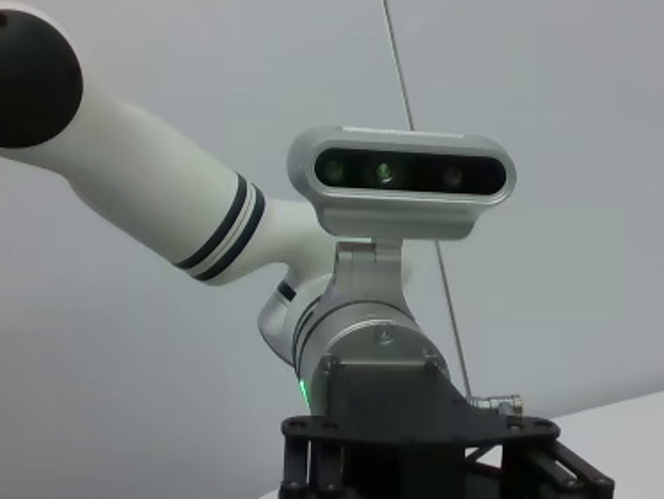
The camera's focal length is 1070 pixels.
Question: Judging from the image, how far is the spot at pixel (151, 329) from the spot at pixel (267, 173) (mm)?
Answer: 152 mm

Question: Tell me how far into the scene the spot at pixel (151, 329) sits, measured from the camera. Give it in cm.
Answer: 85.5 cm

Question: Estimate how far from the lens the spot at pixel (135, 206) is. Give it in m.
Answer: 0.532 m

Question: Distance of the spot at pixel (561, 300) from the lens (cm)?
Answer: 88.3 cm

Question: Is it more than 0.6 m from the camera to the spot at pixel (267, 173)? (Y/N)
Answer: Y

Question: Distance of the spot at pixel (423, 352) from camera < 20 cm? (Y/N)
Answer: N

